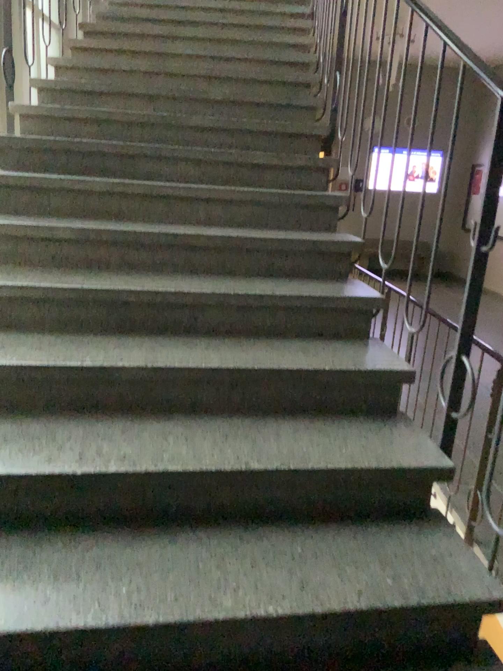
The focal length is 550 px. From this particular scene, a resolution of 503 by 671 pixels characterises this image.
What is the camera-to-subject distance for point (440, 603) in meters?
1.21

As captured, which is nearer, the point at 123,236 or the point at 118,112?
the point at 123,236

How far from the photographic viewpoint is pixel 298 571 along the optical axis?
1.26m

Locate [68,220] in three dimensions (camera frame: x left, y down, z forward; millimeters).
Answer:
(716, -423, 2176)

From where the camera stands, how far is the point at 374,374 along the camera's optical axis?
166 centimetres

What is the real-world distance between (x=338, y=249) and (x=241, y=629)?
1.50 metres

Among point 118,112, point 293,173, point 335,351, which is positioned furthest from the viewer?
point 118,112

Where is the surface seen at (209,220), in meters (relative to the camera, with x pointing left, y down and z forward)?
(0.17, -0.46, 2.35)

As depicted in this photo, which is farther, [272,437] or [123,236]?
[123,236]

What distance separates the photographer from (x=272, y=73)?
11.3 ft

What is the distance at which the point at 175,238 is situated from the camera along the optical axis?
213 centimetres

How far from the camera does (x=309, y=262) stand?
7.31 ft

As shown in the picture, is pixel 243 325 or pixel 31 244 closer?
pixel 243 325

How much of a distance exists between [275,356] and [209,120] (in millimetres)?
1779

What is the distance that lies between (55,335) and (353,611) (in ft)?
3.93

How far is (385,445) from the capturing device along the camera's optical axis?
5.10ft

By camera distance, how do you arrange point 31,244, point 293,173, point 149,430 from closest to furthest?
1. point 149,430
2. point 31,244
3. point 293,173

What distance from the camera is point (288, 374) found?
1638 millimetres

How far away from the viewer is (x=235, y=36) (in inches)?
150

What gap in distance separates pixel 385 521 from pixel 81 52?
3.54 m

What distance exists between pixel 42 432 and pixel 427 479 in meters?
1.03

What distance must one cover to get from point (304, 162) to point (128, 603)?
86.1 inches

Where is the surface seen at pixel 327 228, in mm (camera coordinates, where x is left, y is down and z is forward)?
(-337, -438, 2428)
